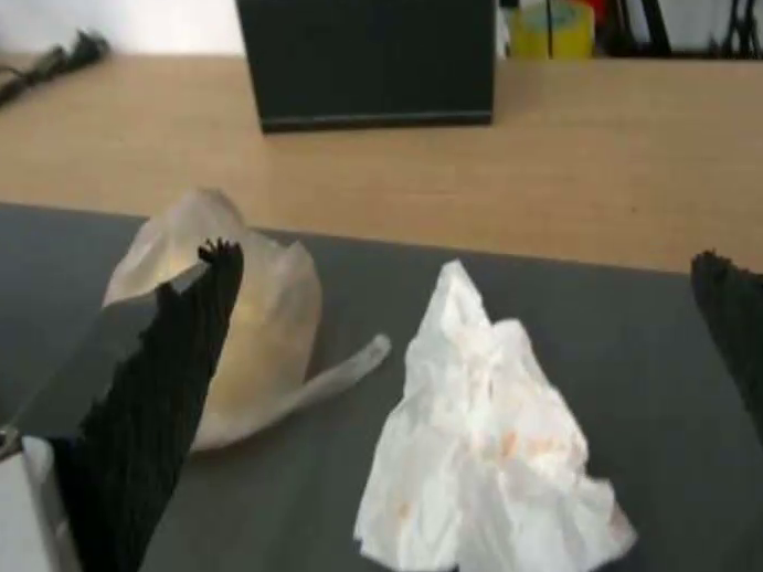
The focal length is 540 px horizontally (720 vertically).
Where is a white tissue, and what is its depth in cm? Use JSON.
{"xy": [480, 487], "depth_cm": 19.2}
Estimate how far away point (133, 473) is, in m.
0.080
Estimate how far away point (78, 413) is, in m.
0.072
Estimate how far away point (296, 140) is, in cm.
45.6
